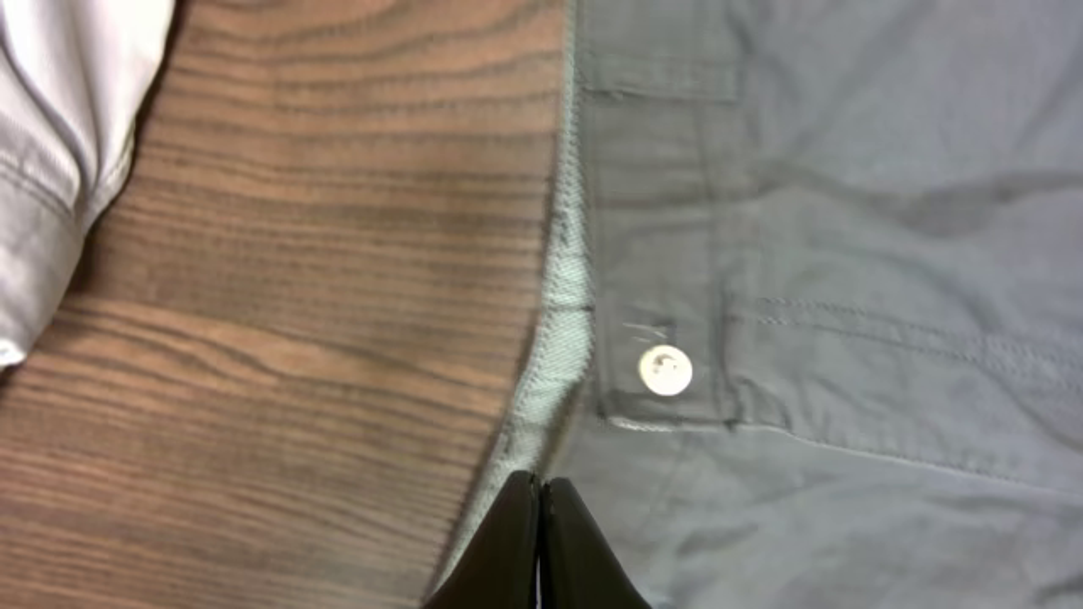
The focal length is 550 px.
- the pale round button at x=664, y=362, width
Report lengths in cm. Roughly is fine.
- 2 cm.
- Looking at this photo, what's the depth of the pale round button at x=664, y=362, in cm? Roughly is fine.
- 18 cm.
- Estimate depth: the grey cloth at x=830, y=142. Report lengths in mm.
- 180 mm.
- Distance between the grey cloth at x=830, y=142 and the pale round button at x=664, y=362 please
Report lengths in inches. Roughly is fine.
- 4 in.
